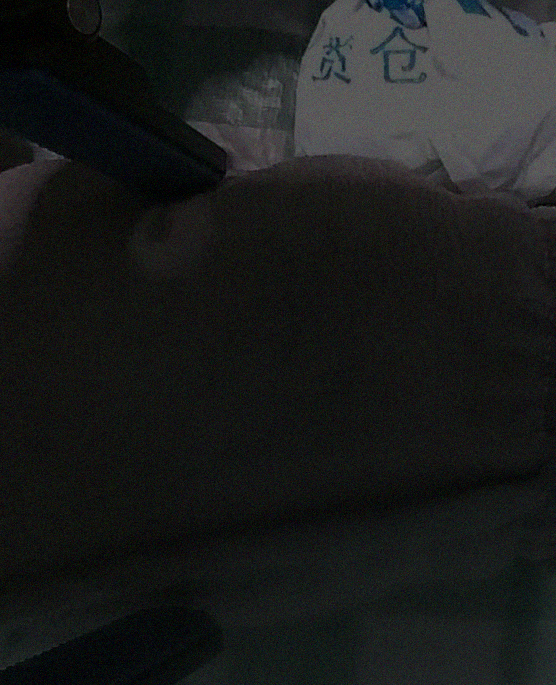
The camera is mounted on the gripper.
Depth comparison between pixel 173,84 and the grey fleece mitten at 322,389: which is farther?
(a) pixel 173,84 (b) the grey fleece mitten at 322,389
a
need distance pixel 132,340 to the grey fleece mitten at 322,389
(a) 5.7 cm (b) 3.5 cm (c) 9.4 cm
b
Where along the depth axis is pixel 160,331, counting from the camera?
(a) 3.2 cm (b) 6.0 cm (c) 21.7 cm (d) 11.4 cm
d
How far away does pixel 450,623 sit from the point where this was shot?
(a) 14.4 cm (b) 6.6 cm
a
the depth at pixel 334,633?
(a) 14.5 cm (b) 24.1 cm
a
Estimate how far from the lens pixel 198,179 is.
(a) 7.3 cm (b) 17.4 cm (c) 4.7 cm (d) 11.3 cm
d
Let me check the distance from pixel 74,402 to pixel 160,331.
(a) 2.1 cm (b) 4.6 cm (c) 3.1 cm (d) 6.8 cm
a
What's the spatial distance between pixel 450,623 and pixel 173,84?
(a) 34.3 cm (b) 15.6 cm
b
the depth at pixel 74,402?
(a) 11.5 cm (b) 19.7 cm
a
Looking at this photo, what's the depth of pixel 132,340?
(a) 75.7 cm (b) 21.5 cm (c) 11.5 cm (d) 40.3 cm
c
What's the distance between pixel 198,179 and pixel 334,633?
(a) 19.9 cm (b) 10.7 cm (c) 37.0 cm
b
